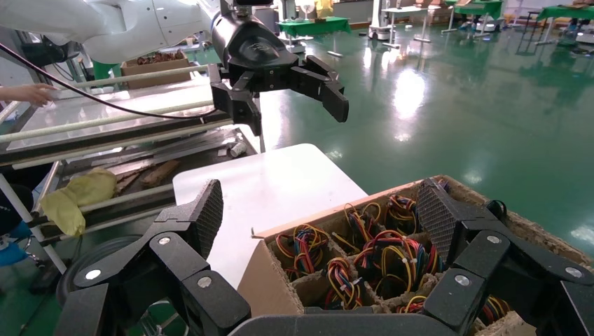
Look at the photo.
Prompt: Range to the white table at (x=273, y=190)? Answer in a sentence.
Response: The white table at (x=273, y=190) sits 102.2 cm from the camera.

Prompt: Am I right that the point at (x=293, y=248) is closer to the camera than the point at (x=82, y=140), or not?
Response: Yes

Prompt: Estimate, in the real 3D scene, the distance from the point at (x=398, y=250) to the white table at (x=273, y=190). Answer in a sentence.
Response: Measured in 3D, the distance from the point at (x=398, y=250) to the white table at (x=273, y=190) is 64.9 cm.

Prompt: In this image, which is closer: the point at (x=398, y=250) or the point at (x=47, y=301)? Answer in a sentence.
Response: For the point at (x=398, y=250) versus the point at (x=47, y=301), closer to the camera is the point at (x=398, y=250).

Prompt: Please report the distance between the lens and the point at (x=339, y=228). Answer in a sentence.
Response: Along the camera's viewing axis, the point at (x=339, y=228) is 51.7 cm out.

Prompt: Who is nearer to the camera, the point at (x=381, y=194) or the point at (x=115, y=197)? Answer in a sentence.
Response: Of the point at (x=381, y=194) and the point at (x=115, y=197), nearest the camera position is the point at (x=381, y=194).

